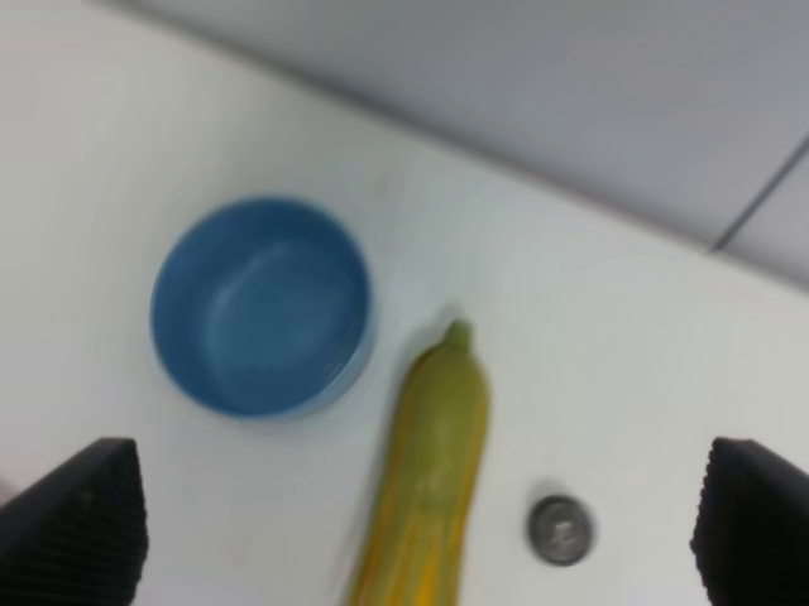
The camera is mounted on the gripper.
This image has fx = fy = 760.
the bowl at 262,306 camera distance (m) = 0.448
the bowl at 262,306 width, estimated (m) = 0.119
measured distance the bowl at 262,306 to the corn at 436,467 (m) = 0.144
